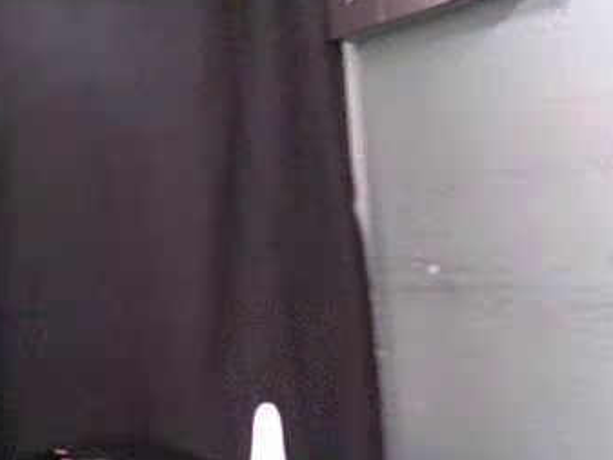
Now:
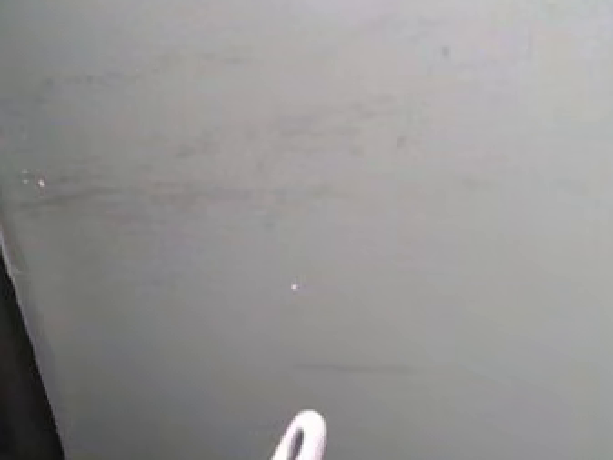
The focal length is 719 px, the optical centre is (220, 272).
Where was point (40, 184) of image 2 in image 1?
[432, 270]
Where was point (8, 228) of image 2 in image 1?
[383, 307]
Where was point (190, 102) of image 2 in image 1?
out of view
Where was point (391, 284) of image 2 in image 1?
out of view
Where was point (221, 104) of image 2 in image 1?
out of view
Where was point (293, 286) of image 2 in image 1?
out of view
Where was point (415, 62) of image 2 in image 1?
out of view
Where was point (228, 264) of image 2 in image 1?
out of view
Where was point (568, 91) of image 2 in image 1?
out of view
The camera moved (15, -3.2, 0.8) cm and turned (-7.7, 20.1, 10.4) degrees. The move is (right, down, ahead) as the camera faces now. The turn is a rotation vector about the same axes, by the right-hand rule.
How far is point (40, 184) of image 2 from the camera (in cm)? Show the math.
Same point in image 1: (432, 270)
Lens distortion: small
With the camera's turn undone = (432, 270) rotated by (7.7, -20.1, -10.4) degrees = (163, 159)
Shift in x = 163 − 40 = 123 px
Pixels from centre = 163 − 220 = -57 px
Depth = (focal length × move right − pixels from centre × move ahead) / shift = (719 × 15 − (-57) × 0.8) / 123 = (10785 − (-45.6)) / 123 = 10830.6 / 123 = 88.1 cm
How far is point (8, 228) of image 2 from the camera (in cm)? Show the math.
Same point in image 1: (383, 307)
Lens distortion: small
With the camera's turn undone = (383, 307) rotated by (7.7, -20.1, -10.4) degrees = (123, 203)
Shift in x = 123 − 8 = 115 px
Pixels from centre = 123 − 220 = -97 px
Depth = (focal length × move right − pixels from centre × move ahead) / shift = (719 × 15 − (-97) × 0.8) / 115 = (10785 − (-77.6)) / 115 = 10862.6 / 115 = 94.5 cm
